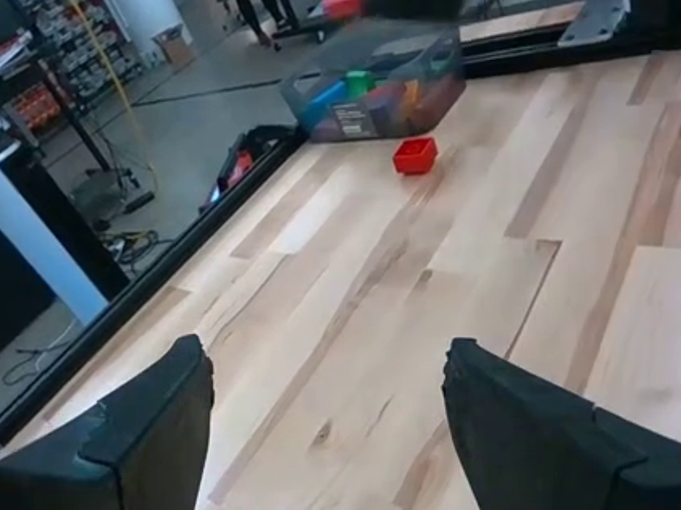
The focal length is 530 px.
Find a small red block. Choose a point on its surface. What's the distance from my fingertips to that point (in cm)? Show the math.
Where the fingertips would meet: pixel (330, 361), depth ≈ 11.0 cm
Small red block: pixel (415, 154), depth ≈ 50.1 cm
Forward = object depth - fingertip depth = 50.1 - 11.0 = 39.1 cm
Right of the fingertips ≈ 11.8 cm
Down from the fingertips ≈ -13.0 cm
Straight-line distance = √(forward² + right² + down²) = √(39.1² + 11.8² + (-13.0)²) = 42.9 cm
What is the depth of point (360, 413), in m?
0.33
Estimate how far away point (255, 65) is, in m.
4.49
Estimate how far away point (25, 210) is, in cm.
116.4
